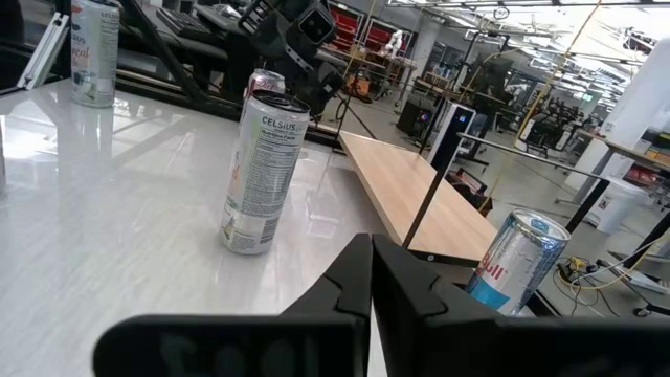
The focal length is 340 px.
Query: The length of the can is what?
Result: 17.3 centimetres.
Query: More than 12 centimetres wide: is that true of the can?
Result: Nope.
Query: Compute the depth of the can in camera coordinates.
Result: 30.3 centimetres.
